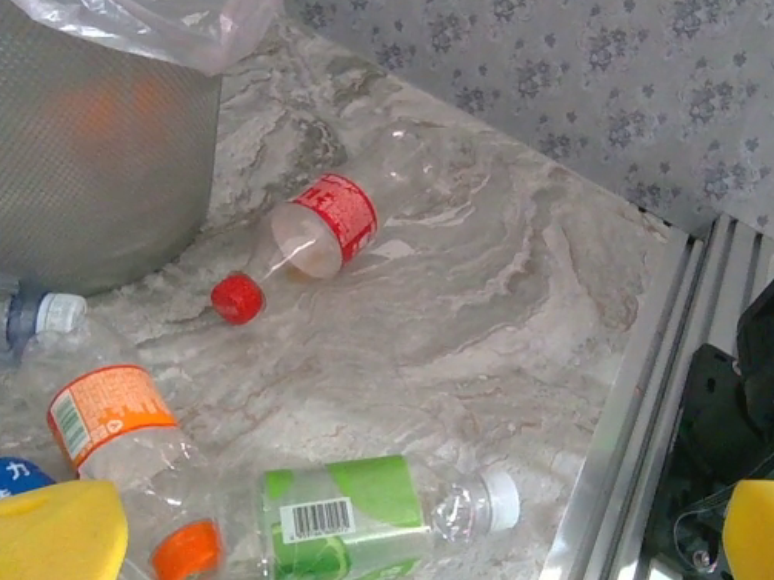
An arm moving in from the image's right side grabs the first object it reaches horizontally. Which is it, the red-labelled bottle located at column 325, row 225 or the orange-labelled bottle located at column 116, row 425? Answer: The red-labelled bottle.
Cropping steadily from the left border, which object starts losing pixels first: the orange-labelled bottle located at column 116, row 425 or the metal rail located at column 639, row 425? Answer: The orange-labelled bottle.
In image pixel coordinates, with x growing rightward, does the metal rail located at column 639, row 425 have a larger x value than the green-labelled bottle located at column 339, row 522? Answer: Yes.
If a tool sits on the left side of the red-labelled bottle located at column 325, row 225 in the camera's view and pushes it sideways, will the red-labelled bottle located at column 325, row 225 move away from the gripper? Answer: No.
